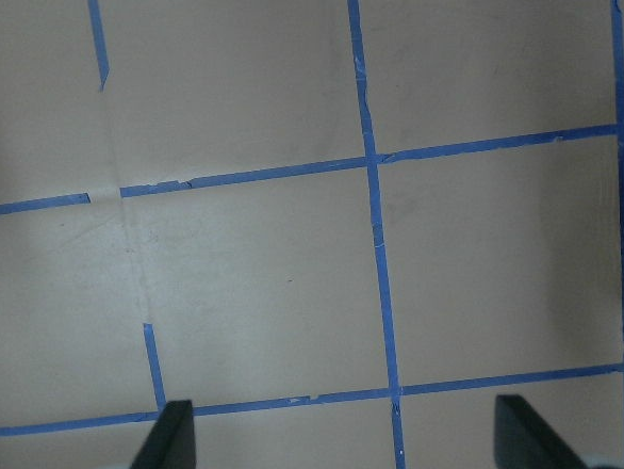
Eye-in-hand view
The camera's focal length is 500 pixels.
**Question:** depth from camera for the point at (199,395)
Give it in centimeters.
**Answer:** The point at (199,395) sits about 52.4 cm away.

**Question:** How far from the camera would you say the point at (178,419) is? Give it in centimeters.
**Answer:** Approximately 13.2 cm.

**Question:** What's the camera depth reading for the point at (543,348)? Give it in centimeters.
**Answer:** Roughly 50.8 cm.

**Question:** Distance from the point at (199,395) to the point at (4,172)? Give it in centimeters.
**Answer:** Somewhere around 30.2 cm.

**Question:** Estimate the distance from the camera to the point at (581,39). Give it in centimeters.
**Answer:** Around 46.0 cm.

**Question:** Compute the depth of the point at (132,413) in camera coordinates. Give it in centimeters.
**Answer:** About 52.9 cm from the camera.

